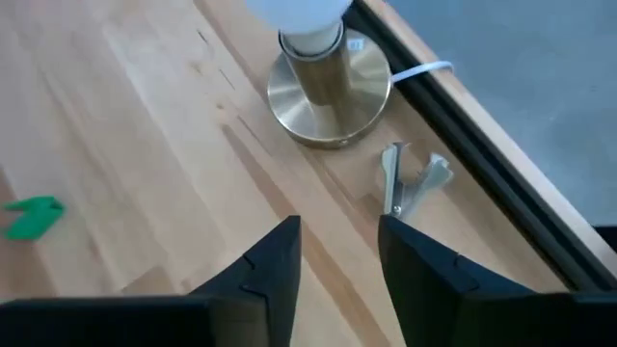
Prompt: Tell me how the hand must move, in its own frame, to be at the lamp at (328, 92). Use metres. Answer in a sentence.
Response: Shift 0.001 metres left, 0.032 metres up and 0.135 metres forward.

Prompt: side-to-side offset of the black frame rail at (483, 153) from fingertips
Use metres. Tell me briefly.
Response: 0.109 metres right or so.

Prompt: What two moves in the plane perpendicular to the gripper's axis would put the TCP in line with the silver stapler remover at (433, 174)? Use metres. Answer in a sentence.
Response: Shift 0.071 metres right and 0.021 metres down.

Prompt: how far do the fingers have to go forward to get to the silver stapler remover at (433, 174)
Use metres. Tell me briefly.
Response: The silver stapler remover at (433, 174): 0.106 metres.

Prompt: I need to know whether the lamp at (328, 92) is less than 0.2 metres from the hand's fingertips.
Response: Yes.

